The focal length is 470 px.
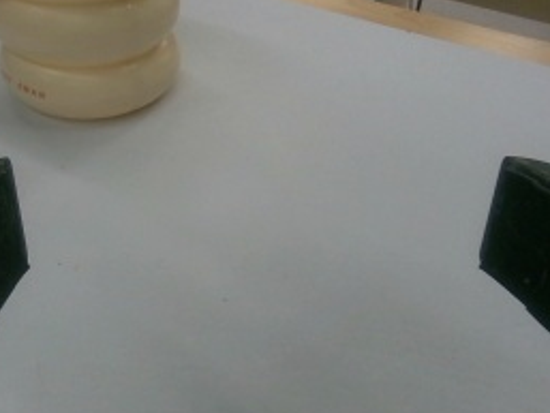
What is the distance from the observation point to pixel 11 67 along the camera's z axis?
0.225 m

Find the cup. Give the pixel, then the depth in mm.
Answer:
(82, 26), 204 mm

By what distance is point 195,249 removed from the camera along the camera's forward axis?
194 mm

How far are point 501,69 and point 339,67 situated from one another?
115 millimetres

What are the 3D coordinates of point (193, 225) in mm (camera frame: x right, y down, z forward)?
(-36, 8, 202)

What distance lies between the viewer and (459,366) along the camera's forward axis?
0.171m

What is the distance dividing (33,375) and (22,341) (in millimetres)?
14

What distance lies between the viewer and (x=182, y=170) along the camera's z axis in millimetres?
227

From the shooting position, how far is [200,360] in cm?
16.0

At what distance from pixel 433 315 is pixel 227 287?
78 mm

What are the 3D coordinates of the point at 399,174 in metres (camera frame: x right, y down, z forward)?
(0.062, -0.017, 0.243)

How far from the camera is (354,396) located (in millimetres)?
158

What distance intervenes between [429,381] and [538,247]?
0.096 m

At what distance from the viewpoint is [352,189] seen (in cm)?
23.1

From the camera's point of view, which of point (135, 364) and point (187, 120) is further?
point (187, 120)

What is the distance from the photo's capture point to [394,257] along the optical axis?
203 millimetres

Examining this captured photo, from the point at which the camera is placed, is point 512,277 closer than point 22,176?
Yes
